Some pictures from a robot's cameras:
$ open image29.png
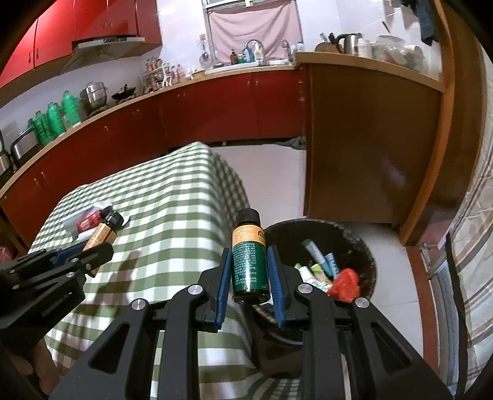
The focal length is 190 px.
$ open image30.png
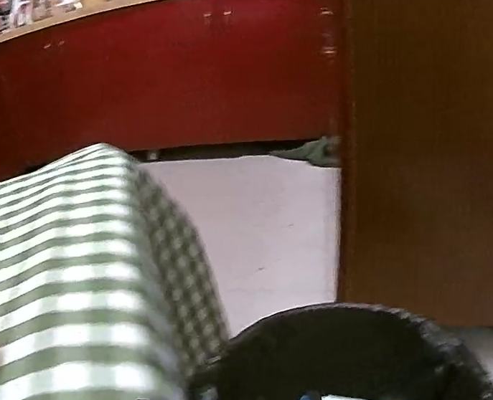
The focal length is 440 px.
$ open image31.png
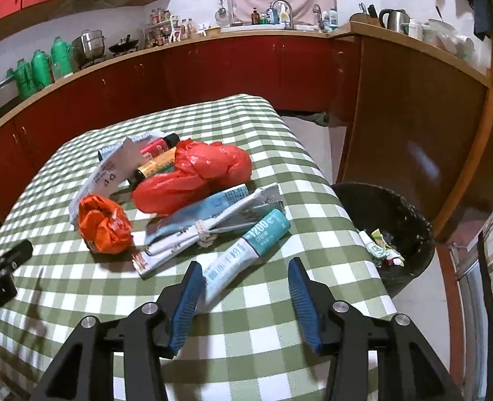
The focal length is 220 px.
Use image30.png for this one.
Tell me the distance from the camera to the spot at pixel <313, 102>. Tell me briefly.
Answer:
Somewhere near 1.779 m.
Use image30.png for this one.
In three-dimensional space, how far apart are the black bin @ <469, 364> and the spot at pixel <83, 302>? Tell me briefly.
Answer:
They're about 0.284 m apart.
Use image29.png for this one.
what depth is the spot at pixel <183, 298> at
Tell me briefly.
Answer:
Roughly 0.069 m.
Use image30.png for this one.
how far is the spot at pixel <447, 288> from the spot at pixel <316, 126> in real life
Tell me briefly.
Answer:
Straight line: 1.132 m.
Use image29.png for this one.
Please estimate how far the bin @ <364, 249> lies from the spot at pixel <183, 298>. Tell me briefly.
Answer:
They're about 0.308 m apart.
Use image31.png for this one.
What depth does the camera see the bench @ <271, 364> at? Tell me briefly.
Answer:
Depth: 0.086 m.
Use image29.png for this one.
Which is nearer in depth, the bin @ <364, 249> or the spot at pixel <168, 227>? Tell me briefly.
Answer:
The nearer one is the spot at pixel <168, 227>.
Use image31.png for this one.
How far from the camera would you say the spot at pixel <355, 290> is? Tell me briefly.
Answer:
About 0.114 m.
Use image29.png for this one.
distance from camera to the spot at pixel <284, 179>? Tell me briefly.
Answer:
The camera is 1.281 m from the spot at pixel <284, 179>.
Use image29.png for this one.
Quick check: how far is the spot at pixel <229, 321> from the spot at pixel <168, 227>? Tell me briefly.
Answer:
The distance is about 0.122 m.
